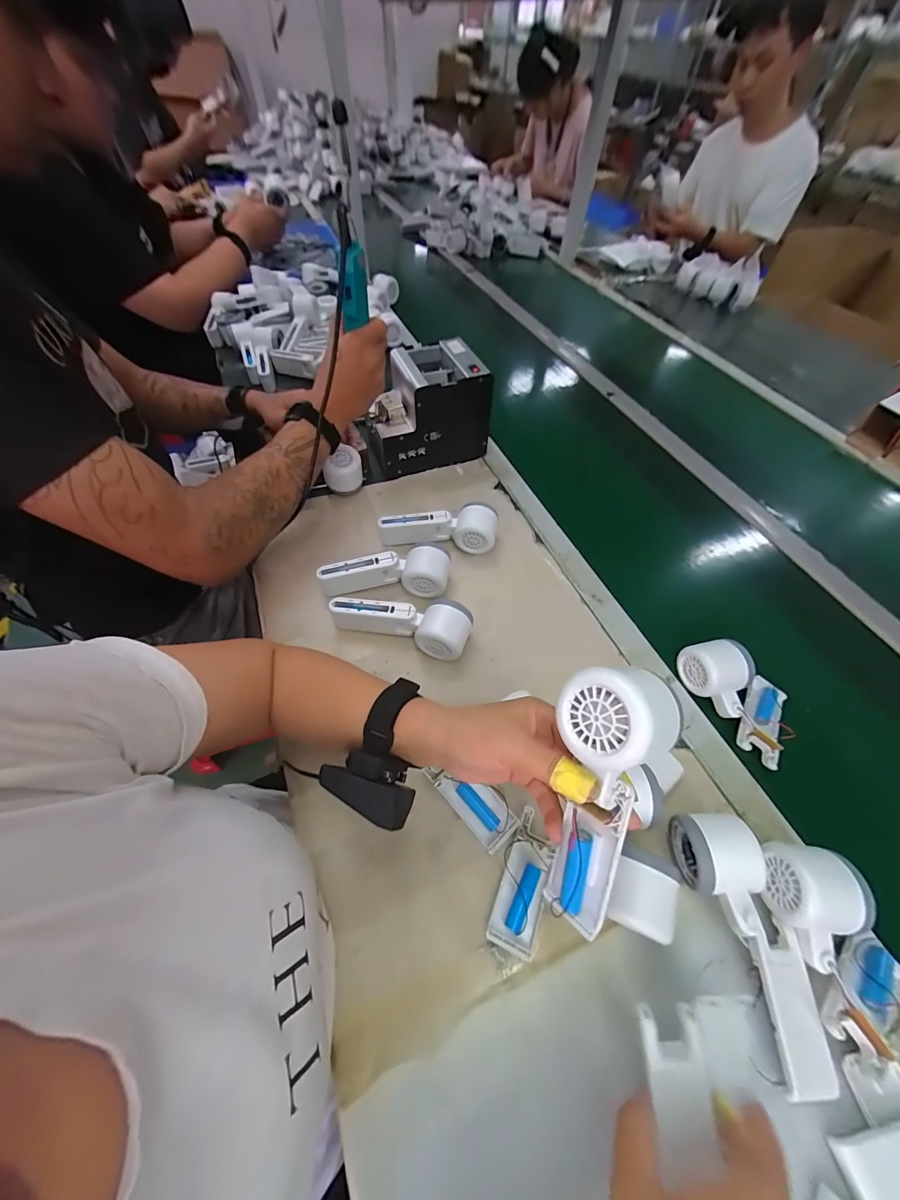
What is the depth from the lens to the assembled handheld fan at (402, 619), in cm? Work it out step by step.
Opposite edges: (331, 599), (467, 642)
Real size across the line of sight ≈ 17.5 cm
Apparent size = √((467 - 331)² + (642 - 599)²) = 143 px
Focal length ≈ 390 px
Depth = focal length × real size / apparent size = 390 × 17.5 / 143 = 47.7 cm
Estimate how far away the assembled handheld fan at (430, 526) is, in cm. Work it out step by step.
Opposite edges: (379, 529), (498, 529)
Real size across the line of sight ≈ 17.0 cm
Apparent size = 498 - 379 = 119 px
Depth = focal length × real size / apparent size = 390 × 17.0 / 119 = 55.7 cm
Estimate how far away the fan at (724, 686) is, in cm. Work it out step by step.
Opposite edges: (678, 653), (779, 766)
Real size across the line of sight ≈ 17.2 cm
Apparent size = √((779 - 678)² + (766 - 653)²) = 152 px
Depth = focal length × real size / apparent size = 390 × 17.2 / 152 = 44.1 cm
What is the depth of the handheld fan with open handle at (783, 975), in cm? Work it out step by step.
Opposite edges: (698, 814), (835, 1099)
Real size across the line of sight ≈ 25.1 cm
Apparent size = √((835 - 698)² + (1099 - 814)²) = 316 px
Depth = focal length × real size / apparent size = 390 × 25.1 / 316 = 31.0 cm
